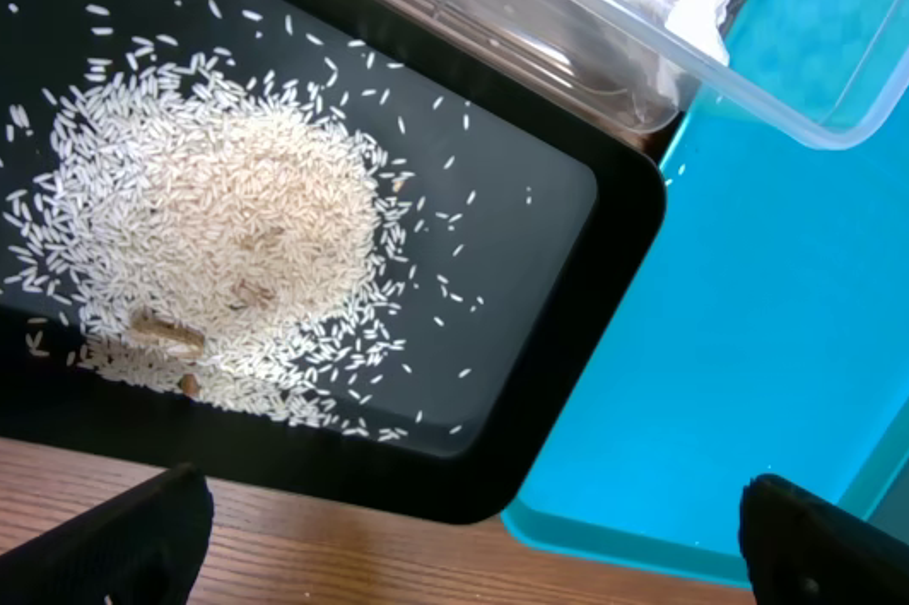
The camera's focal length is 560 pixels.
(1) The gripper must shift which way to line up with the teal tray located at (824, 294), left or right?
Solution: Right.
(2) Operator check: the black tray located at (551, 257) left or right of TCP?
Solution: Right, no doubt.
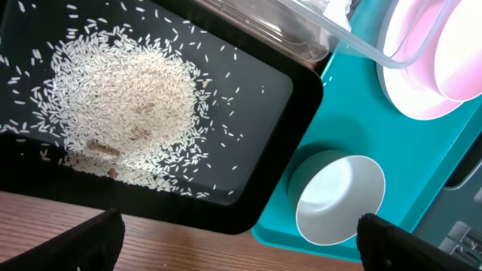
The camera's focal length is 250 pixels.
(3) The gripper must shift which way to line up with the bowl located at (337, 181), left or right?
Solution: Right.
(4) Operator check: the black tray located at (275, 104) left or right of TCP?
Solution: Right, no doubt.
